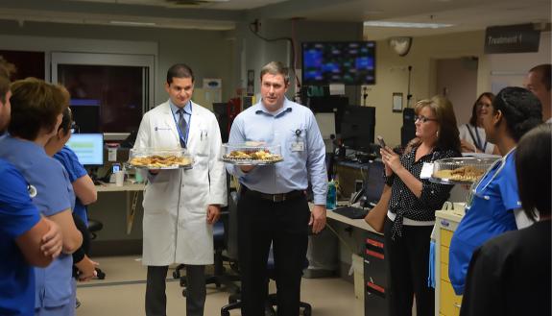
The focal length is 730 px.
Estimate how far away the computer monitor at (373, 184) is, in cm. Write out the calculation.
Opposite edges: (379, 161), (371, 207)
Actual span ~ 33.5 cm
Span in the image = sqrt((379 - 371)**2 + (207 - 161)**2) = 47 px
Depth = focal length * actual span / span in the image = 730 * 33.5 / 47 = 520.3 cm
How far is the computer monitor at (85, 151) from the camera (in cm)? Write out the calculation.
Opposite edges: (66, 145), (103, 145)
Actual span ~ 33.1 cm
Span in the image = 103 - 66 = 37 px
Depth = focal length * actual span / span in the image = 730 * 33.1 / 37 = 653.1 cm
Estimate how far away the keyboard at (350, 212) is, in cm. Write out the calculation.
Opposite edges: (333, 210), (366, 215)
Actual span ~ 23.2 cm
Span in the image = sqrt((366 - 333)**2 + (215 - 210)**2) = 33 px
Depth = focal length * actual span / span in the image = 730 * 23.2 / 33 = 513.2 cm
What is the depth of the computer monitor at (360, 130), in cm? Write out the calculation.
Opposite edges: (358, 105), (358, 150)
Actual span ~ 37.9 cm
Span in the image = 150 - 105 = 45 px
Depth = focal length * actual span / span in the image = 730 * 37.9 / 45 = 614.8 cm
